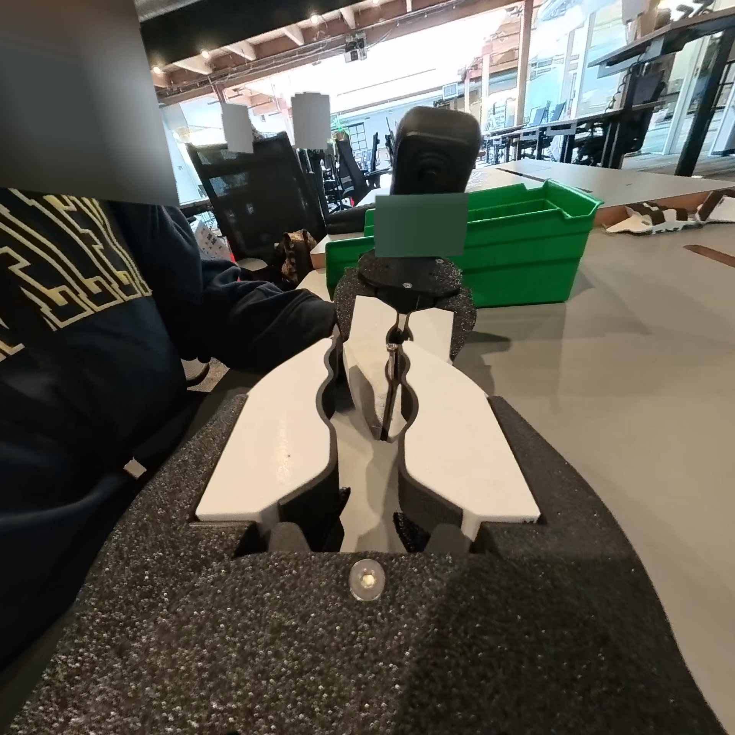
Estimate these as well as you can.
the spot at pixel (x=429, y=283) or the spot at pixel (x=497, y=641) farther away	The spot at pixel (x=429, y=283)
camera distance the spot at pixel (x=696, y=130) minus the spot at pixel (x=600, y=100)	-186.4cm
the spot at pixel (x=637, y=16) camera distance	225.3cm
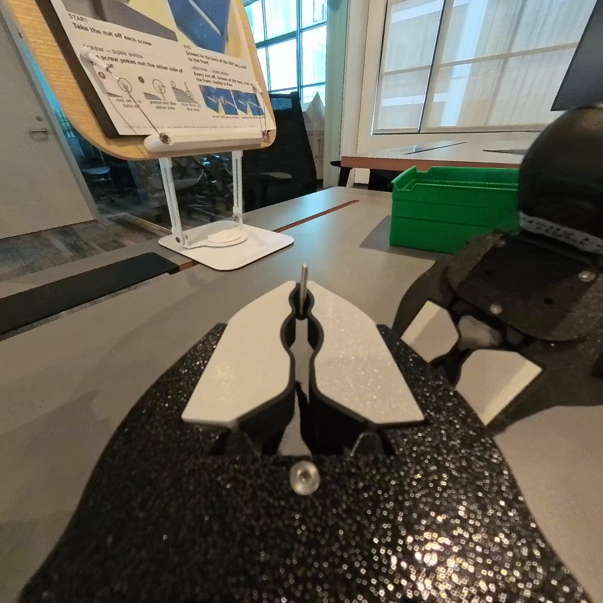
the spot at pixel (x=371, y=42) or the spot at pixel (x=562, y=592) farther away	The spot at pixel (x=371, y=42)
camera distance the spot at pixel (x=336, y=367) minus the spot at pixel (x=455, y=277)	-7.8cm
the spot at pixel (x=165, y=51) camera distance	32.0cm
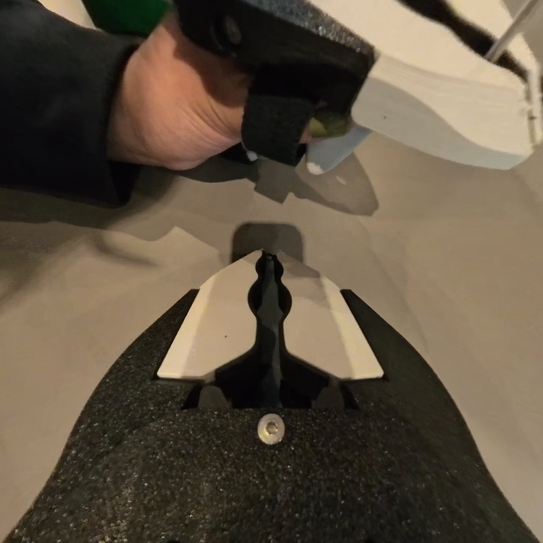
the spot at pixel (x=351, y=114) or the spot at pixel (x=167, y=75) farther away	The spot at pixel (x=167, y=75)
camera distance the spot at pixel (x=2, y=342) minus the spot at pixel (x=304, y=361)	4.9cm
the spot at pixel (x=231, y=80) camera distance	8.3cm
